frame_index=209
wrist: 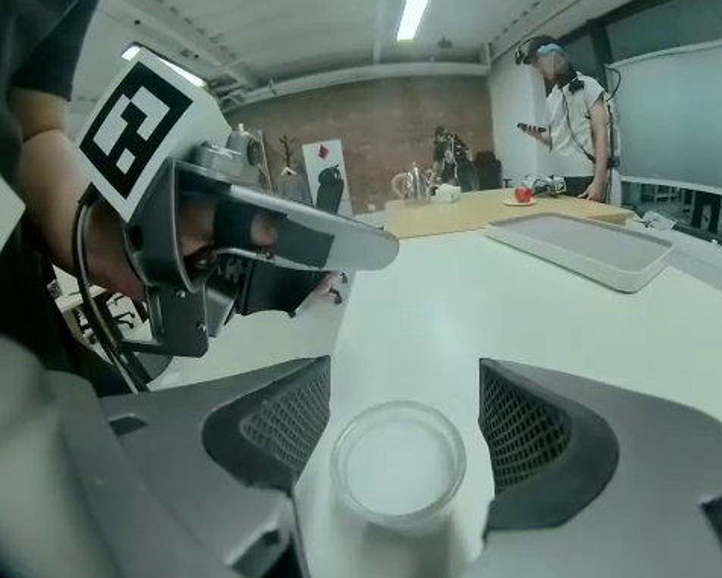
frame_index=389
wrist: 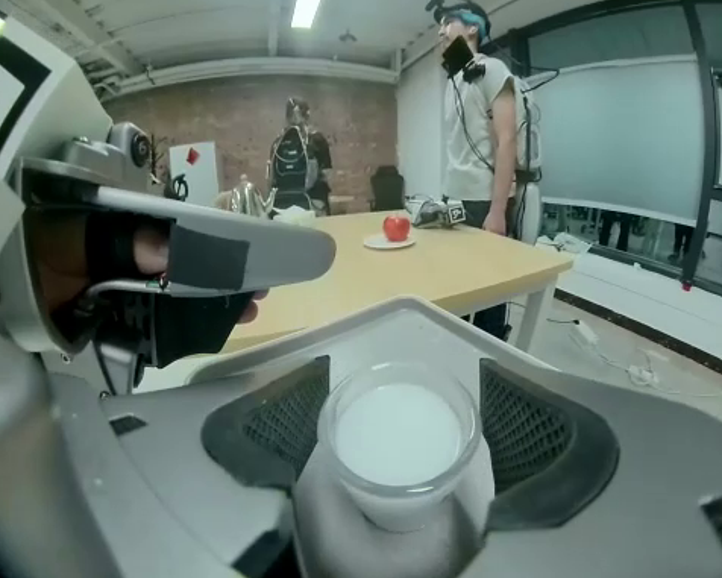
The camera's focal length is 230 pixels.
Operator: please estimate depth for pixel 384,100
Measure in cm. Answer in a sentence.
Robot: The depth of pixel 384,100 is 280.3cm.
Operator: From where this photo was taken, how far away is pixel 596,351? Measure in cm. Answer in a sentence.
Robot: Measured from the camera, pixel 596,351 is 93.5cm away.
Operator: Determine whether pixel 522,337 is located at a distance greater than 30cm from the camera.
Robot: yes
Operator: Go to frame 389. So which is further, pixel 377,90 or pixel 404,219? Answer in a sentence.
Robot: Seen from the camera, of pixel 377,90 and pixel 404,219 the further one is pixel 377,90.
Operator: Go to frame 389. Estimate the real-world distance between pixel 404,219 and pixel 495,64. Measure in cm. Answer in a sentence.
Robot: From pixel 404,219 to pixel 495,64 it is 63.6cm.
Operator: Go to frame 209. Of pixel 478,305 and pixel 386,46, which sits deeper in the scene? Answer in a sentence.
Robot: Comparing pixel 478,305 with pixel 386,46, the object at greater depth is pixel 386,46.
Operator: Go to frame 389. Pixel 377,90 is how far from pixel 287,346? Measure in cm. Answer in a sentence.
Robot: Measured in 3D, the distance from pixel 287,346 to pixel 377,90 is 391.7cm.
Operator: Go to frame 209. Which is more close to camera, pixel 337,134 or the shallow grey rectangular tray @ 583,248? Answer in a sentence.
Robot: Pixel 337,134 and the shallow grey rectangular tray @ 583,248 differ in depth, and the closer of them is the shallow grey rectangular tray @ 583,248.
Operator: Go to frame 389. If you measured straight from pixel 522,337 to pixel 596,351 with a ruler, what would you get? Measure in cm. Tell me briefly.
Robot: Straight-line distance, pixel 522,337 to pixel 596,351: 102.5cm.
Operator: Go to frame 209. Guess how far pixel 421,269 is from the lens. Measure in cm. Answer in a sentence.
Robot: The distance from the camera to pixel 421,269 is 42.3cm.
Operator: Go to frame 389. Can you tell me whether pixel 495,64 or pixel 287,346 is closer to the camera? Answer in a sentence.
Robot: Comparing pixel 495,64 and pixel 287,346, the smaller distance from the camera belongs to pixel 287,346.
